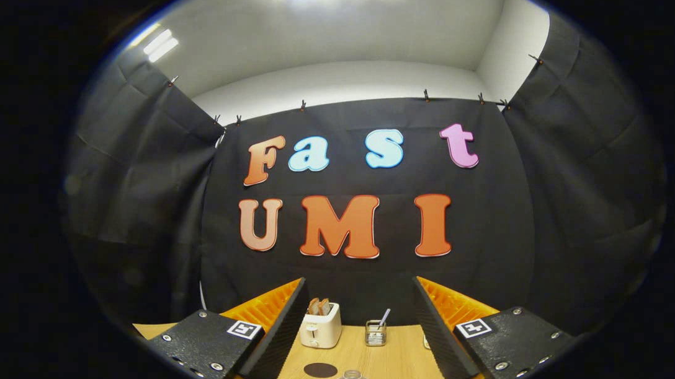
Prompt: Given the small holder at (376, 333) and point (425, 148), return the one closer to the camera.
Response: the small holder at (376, 333)

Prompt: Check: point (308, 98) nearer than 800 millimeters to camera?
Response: nope

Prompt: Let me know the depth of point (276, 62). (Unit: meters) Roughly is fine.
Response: about 2.12 meters

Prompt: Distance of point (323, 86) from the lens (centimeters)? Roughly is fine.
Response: about 199 centimeters

